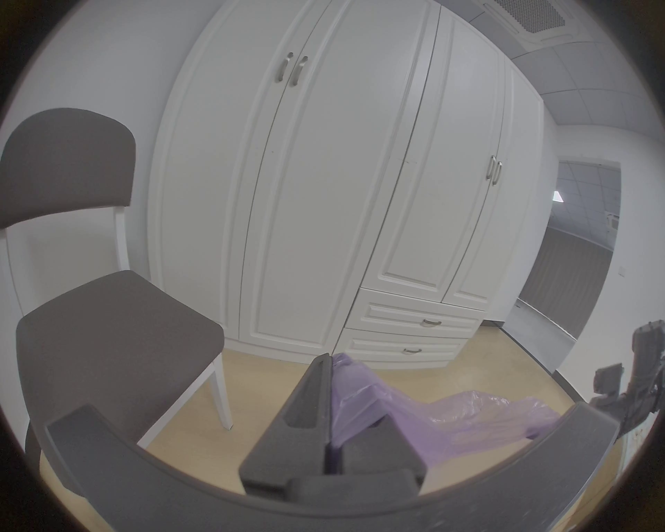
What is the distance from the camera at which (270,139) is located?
419 millimetres

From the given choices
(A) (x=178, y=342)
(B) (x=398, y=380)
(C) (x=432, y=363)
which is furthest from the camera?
(C) (x=432, y=363)

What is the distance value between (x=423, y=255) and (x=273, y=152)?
592 millimetres

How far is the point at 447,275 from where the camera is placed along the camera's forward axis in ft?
2.165

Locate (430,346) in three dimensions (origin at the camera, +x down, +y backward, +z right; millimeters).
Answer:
(410, -804, 505)

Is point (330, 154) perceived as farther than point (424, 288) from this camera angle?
No

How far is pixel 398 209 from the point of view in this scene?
1.767 feet

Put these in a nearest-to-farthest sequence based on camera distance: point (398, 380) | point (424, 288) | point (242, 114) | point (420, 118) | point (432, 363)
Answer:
point (242, 114) → point (420, 118) → point (424, 288) → point (398, 380) → point (432, 363)

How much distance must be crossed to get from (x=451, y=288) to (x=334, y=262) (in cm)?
53.4

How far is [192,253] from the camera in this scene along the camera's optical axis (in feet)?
1.659

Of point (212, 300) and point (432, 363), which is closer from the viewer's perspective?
point (212, 300)

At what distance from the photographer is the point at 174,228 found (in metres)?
0.466

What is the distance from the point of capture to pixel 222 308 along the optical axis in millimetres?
597

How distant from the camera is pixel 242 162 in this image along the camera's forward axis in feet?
1.421

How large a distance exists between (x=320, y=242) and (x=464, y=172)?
58.0cm

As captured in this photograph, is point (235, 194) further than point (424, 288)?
No

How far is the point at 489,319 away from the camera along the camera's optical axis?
1.638 meters

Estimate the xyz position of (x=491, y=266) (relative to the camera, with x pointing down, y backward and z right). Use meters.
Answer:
(-0.001, -0.681, 0.766)

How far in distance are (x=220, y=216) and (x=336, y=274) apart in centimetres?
41.1

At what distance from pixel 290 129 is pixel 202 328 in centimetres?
52.6

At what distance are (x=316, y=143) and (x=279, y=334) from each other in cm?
67.6

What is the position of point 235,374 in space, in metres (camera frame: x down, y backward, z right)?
(0.431, -0.595, -0.386)

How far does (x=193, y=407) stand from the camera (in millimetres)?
401
